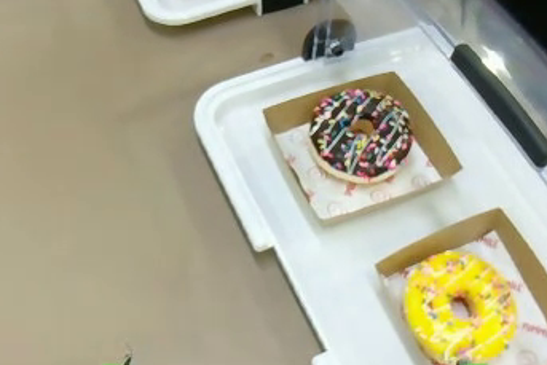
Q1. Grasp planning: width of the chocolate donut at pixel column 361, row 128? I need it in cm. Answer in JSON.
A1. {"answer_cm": 9.2}

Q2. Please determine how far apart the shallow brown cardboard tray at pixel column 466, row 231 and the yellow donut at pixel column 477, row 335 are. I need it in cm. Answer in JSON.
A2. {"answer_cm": 9.6}

